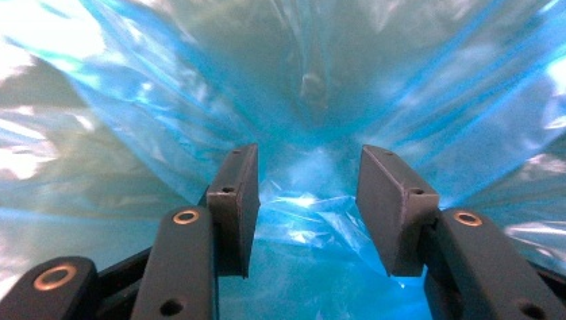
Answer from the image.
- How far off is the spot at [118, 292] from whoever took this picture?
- 63 mm
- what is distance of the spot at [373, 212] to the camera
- 97 mm
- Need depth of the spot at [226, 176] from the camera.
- 86 mm
